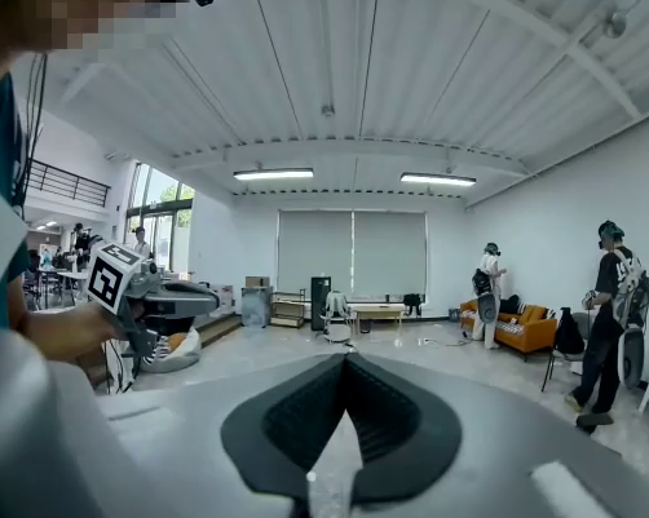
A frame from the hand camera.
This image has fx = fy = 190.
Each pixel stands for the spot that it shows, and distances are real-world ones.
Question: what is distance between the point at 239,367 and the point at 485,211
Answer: The real-world distance between the point at 239,367 and the point at 485,211 is approximately 5.55 metres.

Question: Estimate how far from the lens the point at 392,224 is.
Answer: Along the camera's viewing axis, the point at 392,224 is 4.58 metres out.

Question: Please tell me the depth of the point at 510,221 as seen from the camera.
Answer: The depth of the point at 510,221 is 2.78 metres.

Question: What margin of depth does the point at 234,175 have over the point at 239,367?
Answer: The depth of the point at 234,175 exceeds that of the point at 239,367 by 0.48 metres.

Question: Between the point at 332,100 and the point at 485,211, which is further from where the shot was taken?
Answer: Given the point at 485,211 and the point at 332,100, the farther one from the lens is the point at 485,211.

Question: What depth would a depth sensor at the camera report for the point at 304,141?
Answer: The point at 304,141 sits 2.49 metres from the camera.

